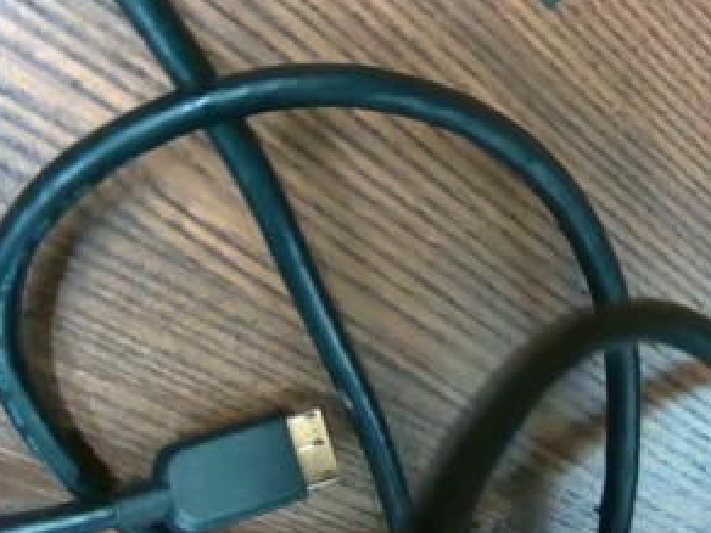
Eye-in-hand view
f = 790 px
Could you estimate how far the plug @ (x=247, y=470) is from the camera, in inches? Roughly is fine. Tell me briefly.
Looks like 5 in.
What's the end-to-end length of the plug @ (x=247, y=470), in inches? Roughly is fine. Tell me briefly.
Maybe 1 in.
